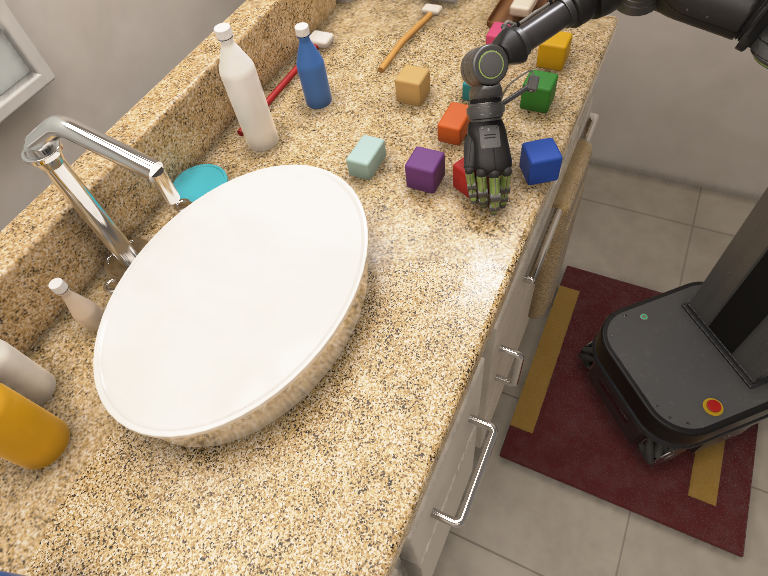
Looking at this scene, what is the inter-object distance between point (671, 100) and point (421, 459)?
1.73 meters

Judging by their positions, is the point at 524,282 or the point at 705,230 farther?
the point at 705,230

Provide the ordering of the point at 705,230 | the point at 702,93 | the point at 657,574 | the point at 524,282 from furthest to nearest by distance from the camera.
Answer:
the point at 705,230 > the point at 702,93 > the point at 657,574 > the point at 524,282

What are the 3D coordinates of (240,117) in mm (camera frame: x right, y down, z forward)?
(-288, -342, 1077)

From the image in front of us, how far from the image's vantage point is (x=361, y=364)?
33.07 inches

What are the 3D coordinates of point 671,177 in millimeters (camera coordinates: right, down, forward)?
(1134, -436, 2119)

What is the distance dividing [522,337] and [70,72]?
1545mm

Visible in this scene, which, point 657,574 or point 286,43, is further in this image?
point 657,574

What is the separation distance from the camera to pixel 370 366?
2.744 ft

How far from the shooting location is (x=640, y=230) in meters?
2.01

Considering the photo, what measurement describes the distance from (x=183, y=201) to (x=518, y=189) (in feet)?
2.08

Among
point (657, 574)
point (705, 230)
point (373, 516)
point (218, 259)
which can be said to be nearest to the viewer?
point (373, 516)

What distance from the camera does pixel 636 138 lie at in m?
2.05

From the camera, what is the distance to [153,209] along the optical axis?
107.3 centimetres

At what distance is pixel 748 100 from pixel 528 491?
1450 mm

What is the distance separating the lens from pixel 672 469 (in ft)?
4.96

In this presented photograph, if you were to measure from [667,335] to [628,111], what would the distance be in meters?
0.94

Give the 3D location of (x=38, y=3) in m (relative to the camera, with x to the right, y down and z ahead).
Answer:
(-0.841, -0.692, 1.308)

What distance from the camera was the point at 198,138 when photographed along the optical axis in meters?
1.12

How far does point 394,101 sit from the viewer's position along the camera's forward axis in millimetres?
1198

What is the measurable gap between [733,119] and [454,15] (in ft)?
3.69

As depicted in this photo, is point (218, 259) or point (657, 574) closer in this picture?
point (218, 259)

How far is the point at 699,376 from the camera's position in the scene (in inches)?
55.23
